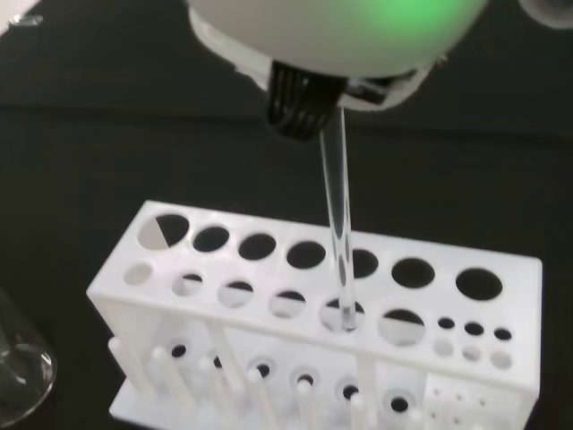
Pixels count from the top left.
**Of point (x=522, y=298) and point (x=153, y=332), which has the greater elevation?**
Point (x=522, y=298).

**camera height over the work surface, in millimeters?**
Approximately 320 millimetres.

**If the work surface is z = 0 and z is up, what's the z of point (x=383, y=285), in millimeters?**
Approximately 92 millimetres.

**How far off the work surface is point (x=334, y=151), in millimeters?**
Approximately 185 millimetres.

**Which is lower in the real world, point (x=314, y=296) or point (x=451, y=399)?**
Point (x=451, y=399).

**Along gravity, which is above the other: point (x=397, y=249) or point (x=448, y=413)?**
Point (x=397, y=249).

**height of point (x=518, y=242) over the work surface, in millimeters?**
Approximately 0 millimetres.

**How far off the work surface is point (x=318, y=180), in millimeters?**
Approximately 0 millimetres.

